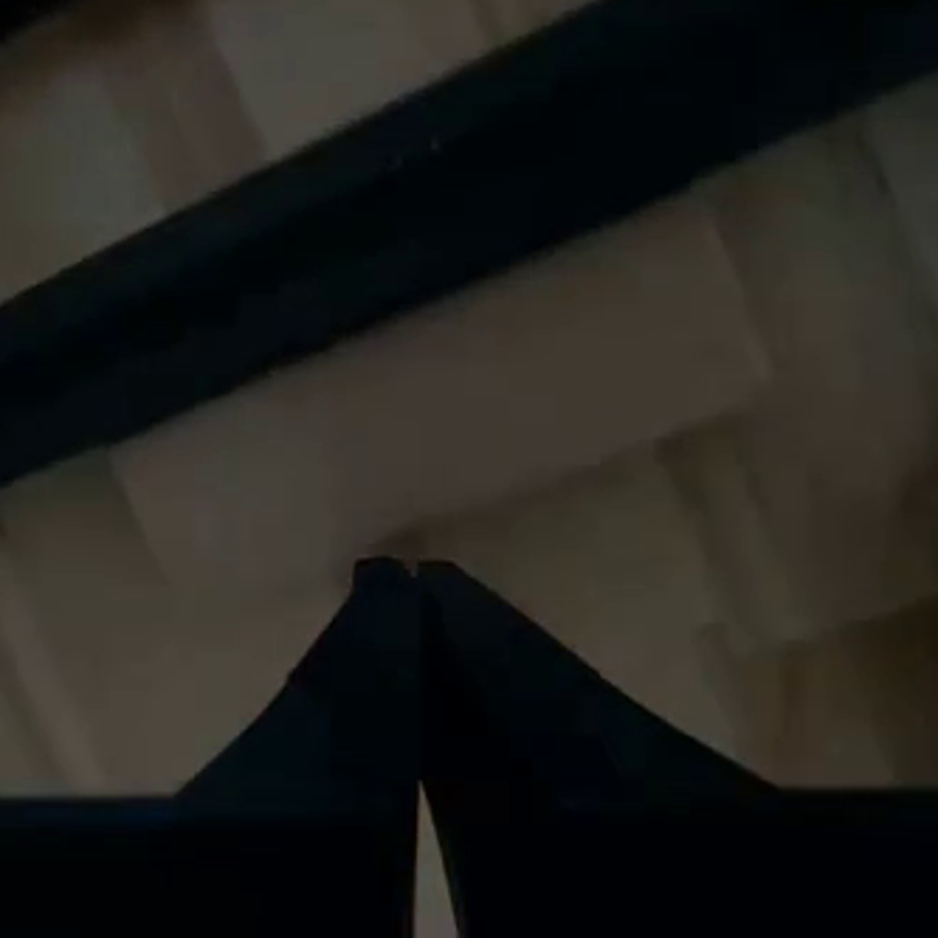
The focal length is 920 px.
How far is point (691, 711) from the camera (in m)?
0.12
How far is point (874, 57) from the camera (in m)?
0.09
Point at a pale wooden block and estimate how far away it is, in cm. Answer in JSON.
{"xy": [595, 350], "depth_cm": 10.1}
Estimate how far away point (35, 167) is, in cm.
12.4
